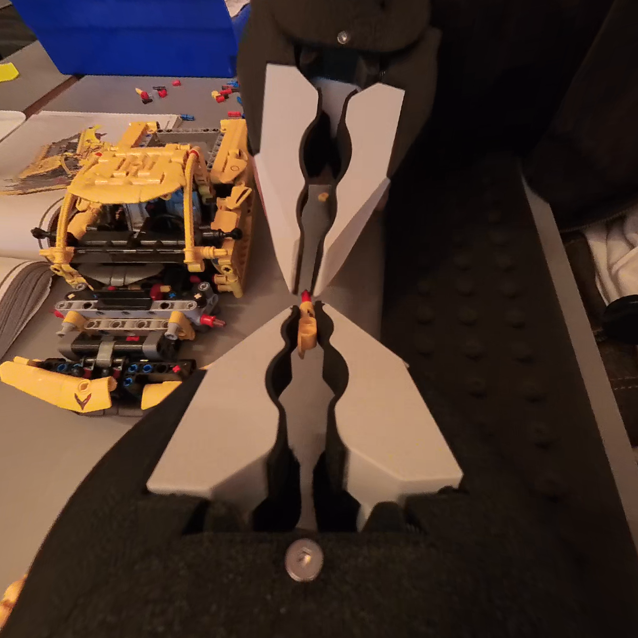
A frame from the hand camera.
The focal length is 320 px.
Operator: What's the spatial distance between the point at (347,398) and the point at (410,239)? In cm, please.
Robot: 17.4
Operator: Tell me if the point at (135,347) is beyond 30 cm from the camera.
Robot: no
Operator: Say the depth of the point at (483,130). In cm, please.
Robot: 27.1
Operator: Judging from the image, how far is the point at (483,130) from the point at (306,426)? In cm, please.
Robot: 27.1
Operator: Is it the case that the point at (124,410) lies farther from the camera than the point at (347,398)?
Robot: yes
